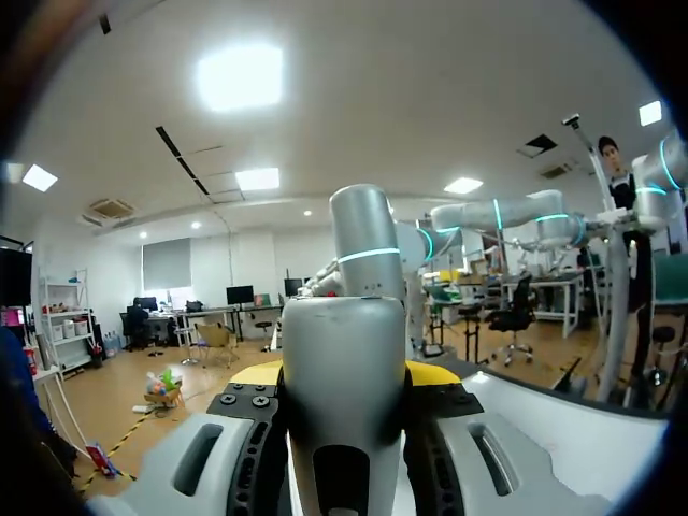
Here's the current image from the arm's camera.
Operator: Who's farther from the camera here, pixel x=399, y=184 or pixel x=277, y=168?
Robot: pixel x=399, y=184
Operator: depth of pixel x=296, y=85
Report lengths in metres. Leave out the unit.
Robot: 1.36
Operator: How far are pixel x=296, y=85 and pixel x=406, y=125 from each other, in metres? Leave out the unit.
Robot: 1.27
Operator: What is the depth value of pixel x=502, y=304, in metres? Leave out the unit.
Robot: 3.71
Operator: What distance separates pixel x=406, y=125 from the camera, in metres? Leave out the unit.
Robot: 2.08
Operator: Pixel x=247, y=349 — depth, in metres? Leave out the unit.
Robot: 3.75
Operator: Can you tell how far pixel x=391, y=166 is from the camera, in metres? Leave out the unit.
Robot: 3.06
